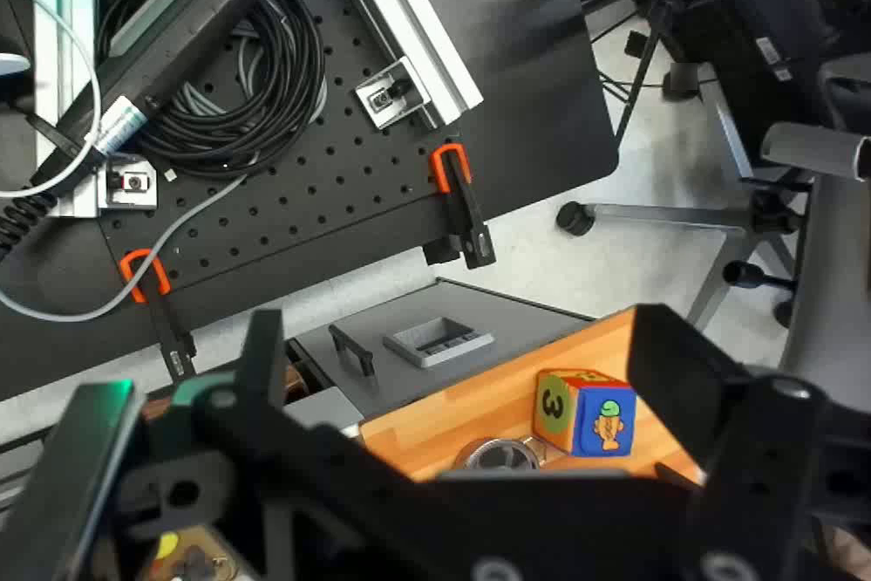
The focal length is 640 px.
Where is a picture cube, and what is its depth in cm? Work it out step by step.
Location: (584, 412)
Edges: (533, 411), (635, 416)
Apparent size = √((635 − 533)² + (416 − 411)²) = 102 px
Real size ≈ 10.5 cm
Depth = focal length × real size / apparent size = 640 × 10.5 / 102 = 65.9 cm
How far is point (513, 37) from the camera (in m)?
0.582
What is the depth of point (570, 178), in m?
0.614
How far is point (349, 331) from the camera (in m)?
1.101
